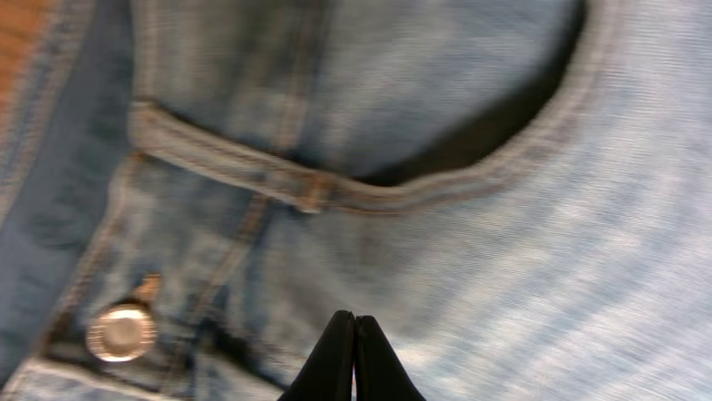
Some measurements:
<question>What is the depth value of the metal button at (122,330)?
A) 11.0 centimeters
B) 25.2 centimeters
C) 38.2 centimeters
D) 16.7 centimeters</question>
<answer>A)</answer>
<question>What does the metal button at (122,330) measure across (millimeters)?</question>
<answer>20 millimeters</answer>
